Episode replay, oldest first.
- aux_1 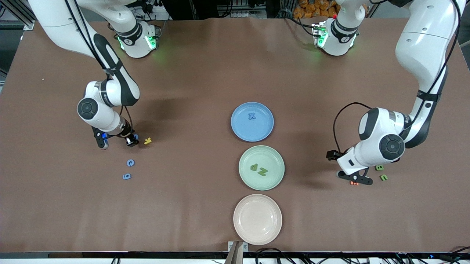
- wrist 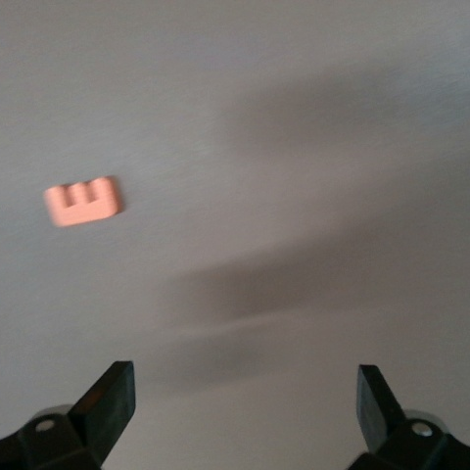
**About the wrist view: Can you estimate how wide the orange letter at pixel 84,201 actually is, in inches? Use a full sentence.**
The orange letter at pixel 84,201 is roughly 0.8 inches across.

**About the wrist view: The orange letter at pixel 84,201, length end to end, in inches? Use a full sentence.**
Along its longest axis, the orange letter at pixel 84,201 measures 1.5 inches.

